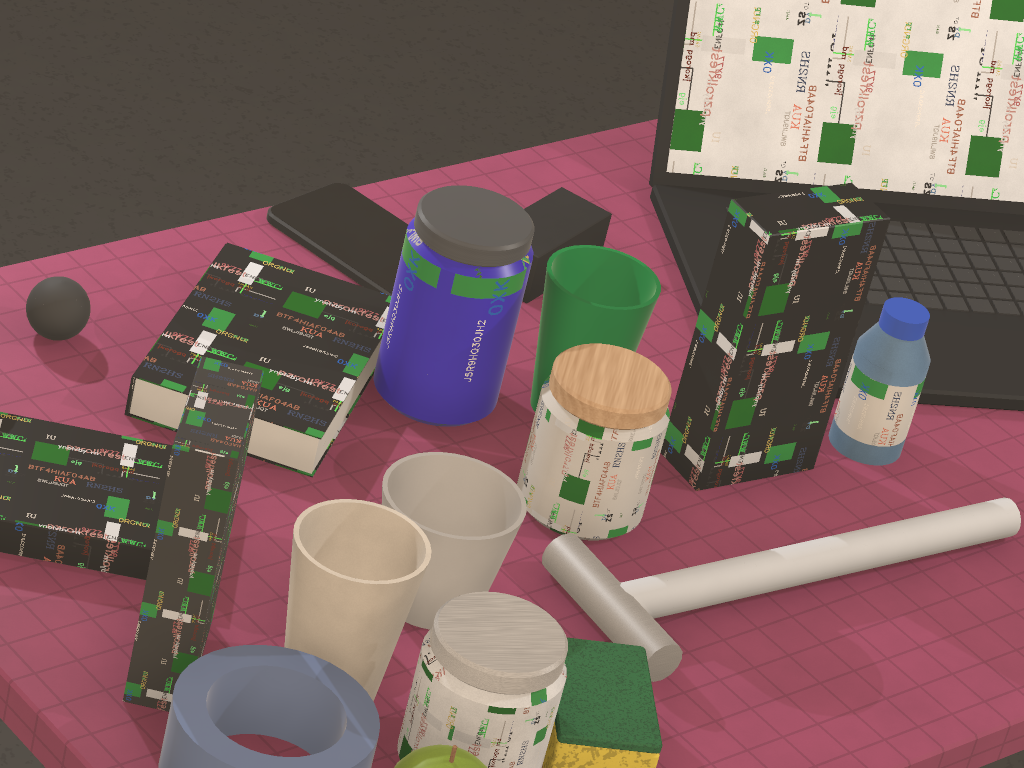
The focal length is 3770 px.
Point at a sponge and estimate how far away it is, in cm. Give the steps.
Location: (605, 709)
Endpoints: (559, 703), (656, 714)
Size in pixels = √((656 − 559)² + (714 − 703)²) = 98 px
Real size ≈ 5.5 cm
Depth = focal length × real size / size in pixels = 3770 × 5.5 / 98 = 211.6 cm
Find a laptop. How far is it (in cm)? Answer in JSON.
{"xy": [877, 129], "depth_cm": 266.8}
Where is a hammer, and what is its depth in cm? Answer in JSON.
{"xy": [757, 572], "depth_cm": 225.0}
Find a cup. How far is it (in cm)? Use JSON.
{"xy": [455, 523], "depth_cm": 220.6}
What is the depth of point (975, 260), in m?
2.640
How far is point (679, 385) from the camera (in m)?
2.347
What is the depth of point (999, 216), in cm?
270.3
